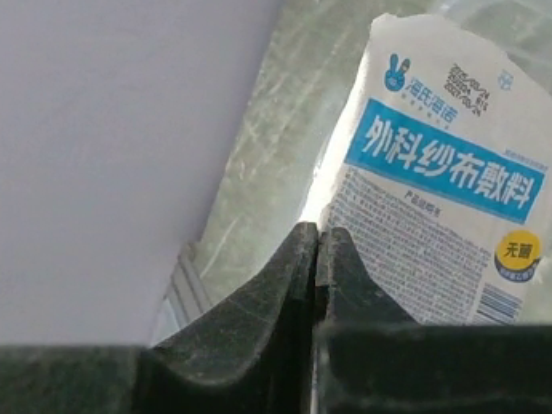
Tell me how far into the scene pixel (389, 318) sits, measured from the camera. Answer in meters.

0.087 m

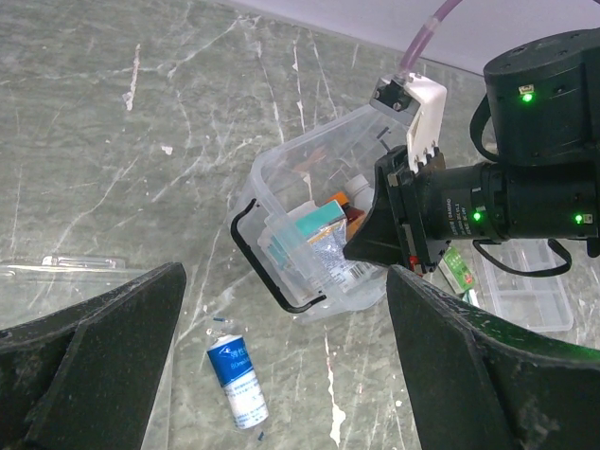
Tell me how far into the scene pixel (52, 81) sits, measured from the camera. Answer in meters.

0.409 m

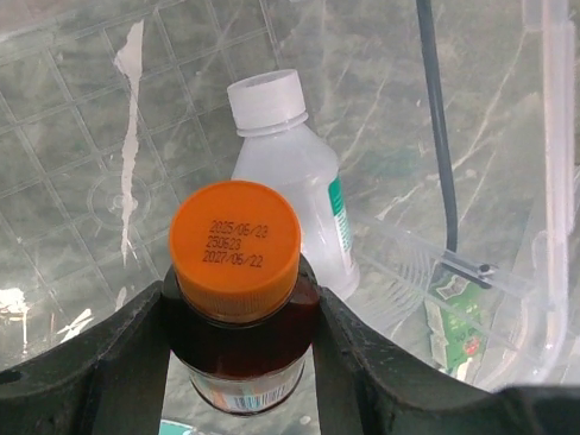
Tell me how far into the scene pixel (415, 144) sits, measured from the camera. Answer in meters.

0.261 m

